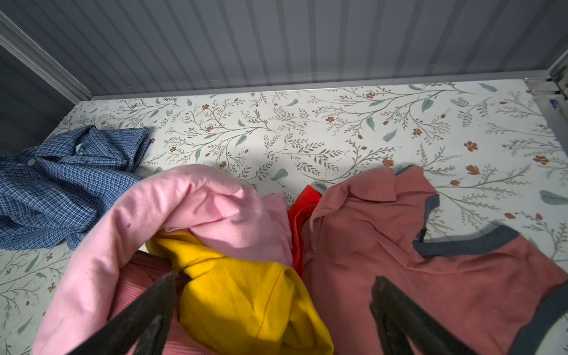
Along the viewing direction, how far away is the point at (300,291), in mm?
160
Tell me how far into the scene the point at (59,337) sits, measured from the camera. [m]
0.129
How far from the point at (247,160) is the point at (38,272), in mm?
420
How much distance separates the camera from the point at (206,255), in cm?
17.4
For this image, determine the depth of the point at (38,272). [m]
0.358
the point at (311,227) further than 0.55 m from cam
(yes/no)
no
